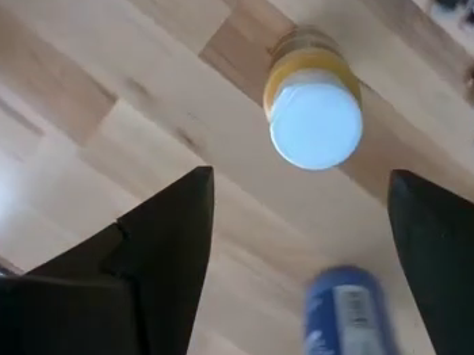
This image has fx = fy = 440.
**Question:** If the end effector travels 4.4 cm straight along where it's pointed, does it stop short of the yellow paint bottle at x=312, y=98? Answer yes or no.
**Answer:** No

**Question:** How far are the fingers' ends from the blue bottle at x=348, y=328?
**Answer:** ~13.6 cm

**Question:** Looking at the image, how far left or right of the fingertips is the yellow paint bottle at x=312, y=98?
**Answer:** 0.3 cm to the right

